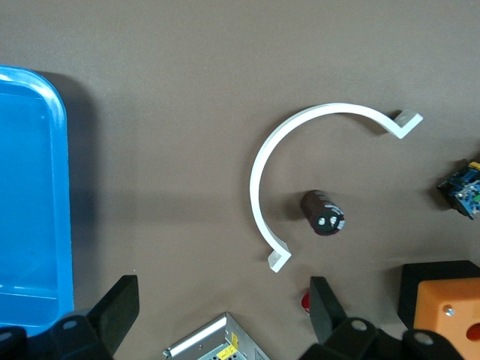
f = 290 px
<question>With the camera at the origin and axes x right, y down, z forward, what are the coordinates of the capacitor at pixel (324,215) in meters?</question>
<answer>(0.071, 0.028, 0.253)</answer>
<question>Relative to the camera, what is the 3D location of the white curved clip? Give three values in meters along the axes x right, y down, z forward.</question>
<answer>(0.138, -0.049, 0.254)</answer>
